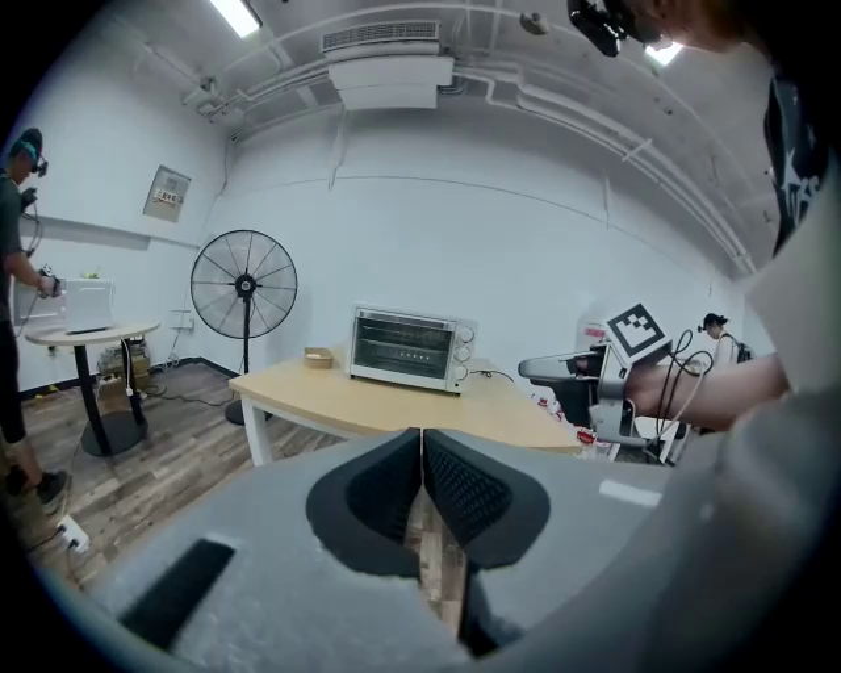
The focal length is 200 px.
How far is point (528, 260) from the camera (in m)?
1.43
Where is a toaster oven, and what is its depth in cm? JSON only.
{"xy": [408, 348], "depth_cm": 68.0}
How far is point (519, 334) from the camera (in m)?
1.48
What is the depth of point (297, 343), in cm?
159.9
